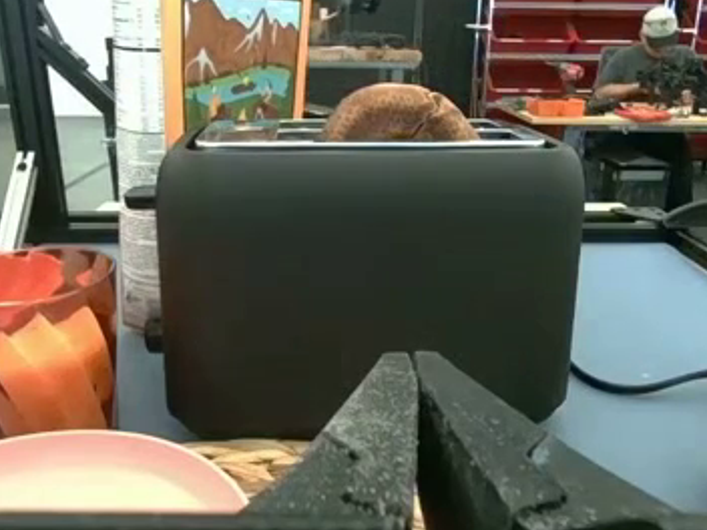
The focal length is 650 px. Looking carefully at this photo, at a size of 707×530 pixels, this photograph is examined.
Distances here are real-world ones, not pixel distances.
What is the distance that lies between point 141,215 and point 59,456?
15.5 cm

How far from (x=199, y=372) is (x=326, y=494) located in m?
0.310

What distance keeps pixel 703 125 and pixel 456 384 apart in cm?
311.9

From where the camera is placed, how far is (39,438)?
1.032 ft

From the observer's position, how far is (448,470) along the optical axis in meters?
0.080

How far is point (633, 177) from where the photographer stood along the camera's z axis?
2.765 meters

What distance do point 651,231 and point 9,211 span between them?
0.702m

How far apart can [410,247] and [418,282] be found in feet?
0.066

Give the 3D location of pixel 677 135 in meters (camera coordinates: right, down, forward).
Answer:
(1.463, -0.584, 2.944)

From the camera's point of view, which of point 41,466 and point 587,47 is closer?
point 41,466

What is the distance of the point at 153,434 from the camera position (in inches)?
15.24

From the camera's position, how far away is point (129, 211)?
407mm

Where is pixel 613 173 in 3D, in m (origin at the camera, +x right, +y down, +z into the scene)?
(1.109, -0.389, 2.788)

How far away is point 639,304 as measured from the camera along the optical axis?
58.7 centimetres

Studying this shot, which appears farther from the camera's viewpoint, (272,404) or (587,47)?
(587,47)

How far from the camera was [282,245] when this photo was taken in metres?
0.333

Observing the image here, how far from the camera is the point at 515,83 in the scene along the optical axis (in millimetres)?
3762

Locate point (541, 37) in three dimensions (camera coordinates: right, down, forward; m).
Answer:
(1.057, -1.283, 3.674)

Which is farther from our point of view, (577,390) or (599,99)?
(599,99)

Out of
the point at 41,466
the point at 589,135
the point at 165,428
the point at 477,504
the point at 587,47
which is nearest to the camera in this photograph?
the point at 477,504

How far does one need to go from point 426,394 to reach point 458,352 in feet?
0.941

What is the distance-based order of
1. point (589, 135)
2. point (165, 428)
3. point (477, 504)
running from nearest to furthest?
point (477, 504)
point (165, 428)
point (589, 135)

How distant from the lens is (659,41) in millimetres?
3003
